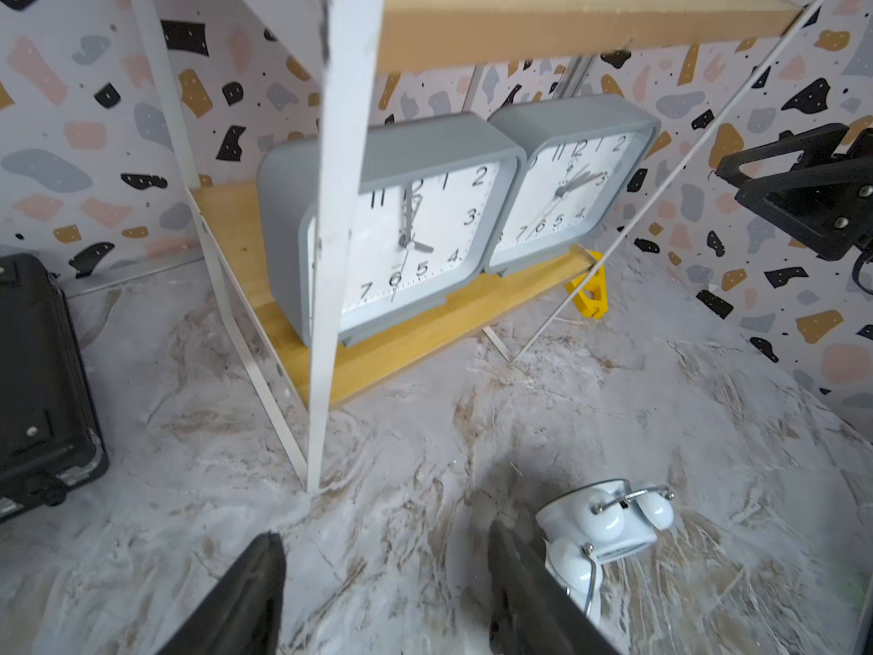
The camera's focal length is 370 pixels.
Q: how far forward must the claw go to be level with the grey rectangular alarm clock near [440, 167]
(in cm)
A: approximately 12.6 cm
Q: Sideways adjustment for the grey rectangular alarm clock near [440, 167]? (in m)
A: right by 0.024 m
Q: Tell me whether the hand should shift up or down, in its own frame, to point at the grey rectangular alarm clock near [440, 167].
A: up
